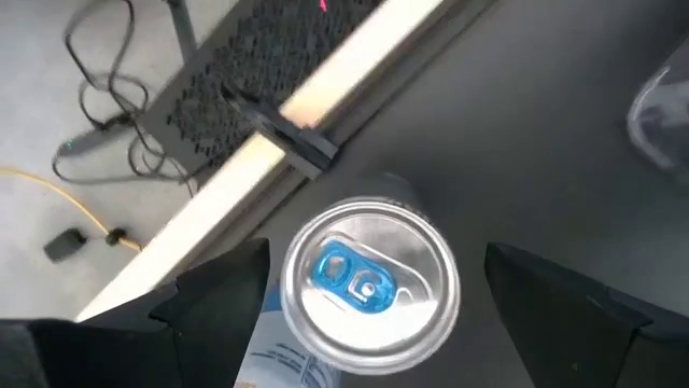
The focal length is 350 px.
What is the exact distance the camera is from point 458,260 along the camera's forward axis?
23.4 cm

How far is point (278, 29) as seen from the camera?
19.21 inches

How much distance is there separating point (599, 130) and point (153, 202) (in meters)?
1.191

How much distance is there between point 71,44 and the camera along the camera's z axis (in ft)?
3.561

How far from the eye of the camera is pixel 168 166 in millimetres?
1092

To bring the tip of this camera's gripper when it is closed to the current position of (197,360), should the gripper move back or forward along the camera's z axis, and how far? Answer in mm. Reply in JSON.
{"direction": "back", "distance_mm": 43}

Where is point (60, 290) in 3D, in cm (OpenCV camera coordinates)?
(-99.8, 32.5, 119.8)

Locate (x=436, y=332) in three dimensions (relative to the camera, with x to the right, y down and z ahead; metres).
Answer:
(0.025, 0.039, 0.100)

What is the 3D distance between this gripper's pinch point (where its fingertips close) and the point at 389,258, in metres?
0.011

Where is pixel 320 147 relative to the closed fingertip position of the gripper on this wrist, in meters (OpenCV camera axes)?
(-0.026, -0.048, 0.097)

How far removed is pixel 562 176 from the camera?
219 mm

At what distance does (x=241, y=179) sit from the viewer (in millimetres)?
225

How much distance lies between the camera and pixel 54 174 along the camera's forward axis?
1141 millimetres

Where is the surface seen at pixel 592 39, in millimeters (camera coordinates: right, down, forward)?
(147, -94, 207)

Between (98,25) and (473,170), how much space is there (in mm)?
1305

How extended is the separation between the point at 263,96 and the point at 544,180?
400 mm

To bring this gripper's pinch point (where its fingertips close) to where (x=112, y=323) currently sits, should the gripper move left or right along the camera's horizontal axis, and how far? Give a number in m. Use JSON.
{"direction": "left", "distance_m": 0.049}

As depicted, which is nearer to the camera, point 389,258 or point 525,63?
point 389,258

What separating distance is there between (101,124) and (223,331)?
1.283m

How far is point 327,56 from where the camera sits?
0.488 metres

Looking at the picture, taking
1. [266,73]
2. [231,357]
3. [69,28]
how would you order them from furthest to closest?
[69,28] → [266,73] → [231,357]

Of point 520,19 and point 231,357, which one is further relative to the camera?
point 520,19

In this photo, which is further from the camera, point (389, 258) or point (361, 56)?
point (361, 56)

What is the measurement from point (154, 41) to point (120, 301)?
3.485 ft

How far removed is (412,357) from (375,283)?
0.025 m

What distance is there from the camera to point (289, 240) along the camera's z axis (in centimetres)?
24.5

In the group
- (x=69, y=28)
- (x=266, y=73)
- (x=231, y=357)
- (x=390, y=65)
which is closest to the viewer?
(x=231, y=357)
